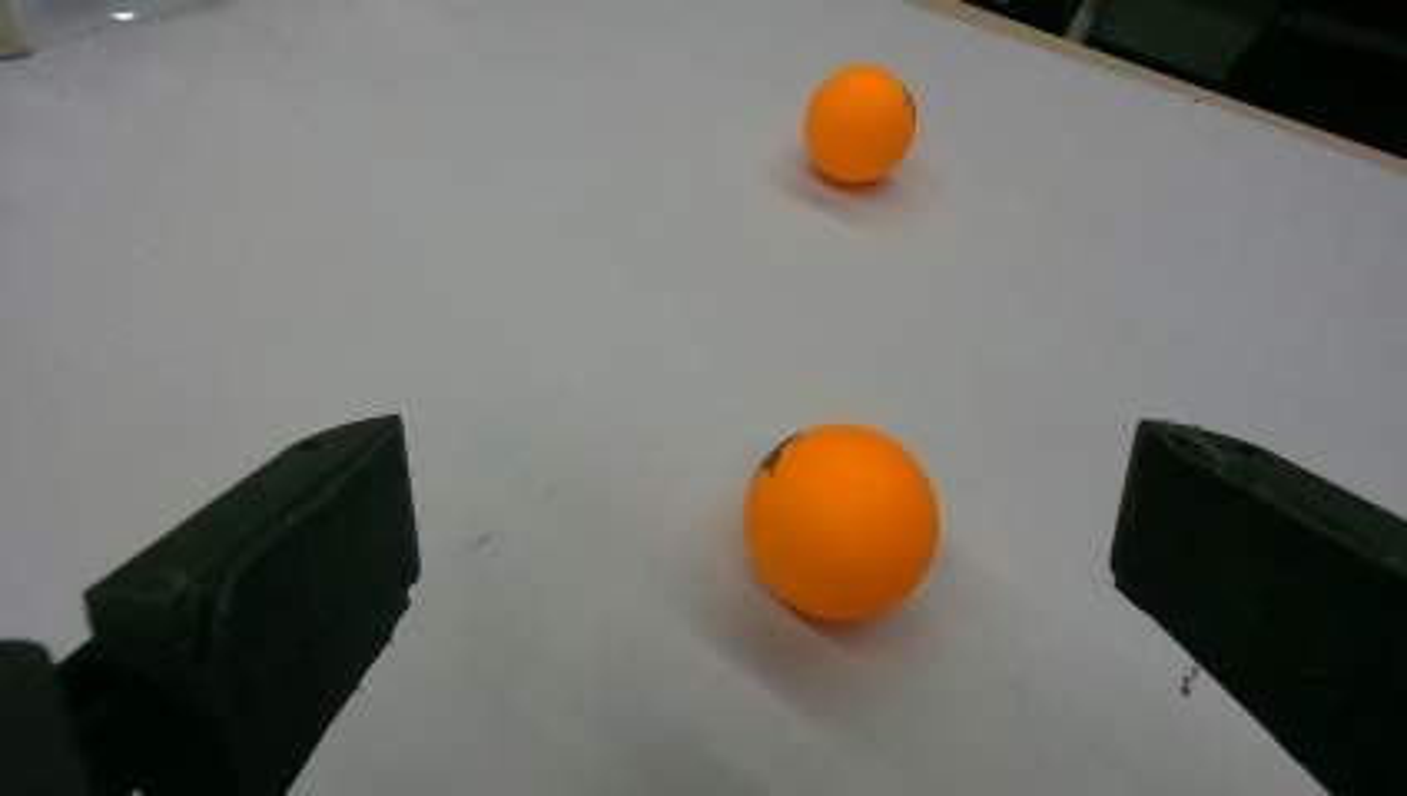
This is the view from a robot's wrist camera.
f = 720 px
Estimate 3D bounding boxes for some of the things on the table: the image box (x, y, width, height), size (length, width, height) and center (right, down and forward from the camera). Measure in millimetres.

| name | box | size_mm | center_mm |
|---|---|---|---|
| orange ball | [743, 425, 196, 195] | [35, 30, 39] | [26, 31, 150] |

